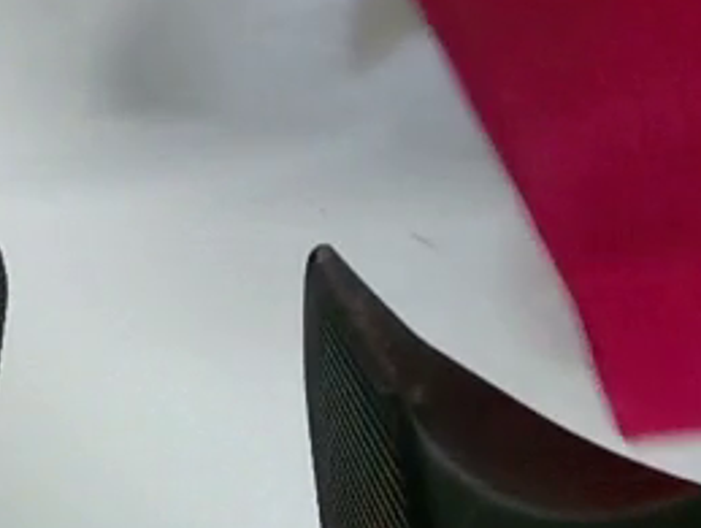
Pick the nearer of the surface at [123, 377] and the surface at [161, 515]. Tell me briefly. The surface at [123, 377], it seems.
Based on this photo, what's the distance between the surface at [177, 136] and the surface at [426, 125] in millimeters? Tell me briefly. I'd say 41 mm.
How far off is the surface at [290, 158] from whoever took this picture in millimeters? Tell me briefly. 175 mm or so.
what is distance of the surface at [426, 125] to the camera
Answer in millimeters. Tell me briefly. Close to 168 mm.
What is the depth value of the surface at [177, 136] in millimeters? Tell me briefly. 174 mm or so.
I need to know if the surface at [377, 250] is closer than 400 mm to the camera. Yes or no? Yes.
What's the camera depth reading for the surface at [109, 239] in millimeters? Tell me briefly. Somewhere near 193 mm.
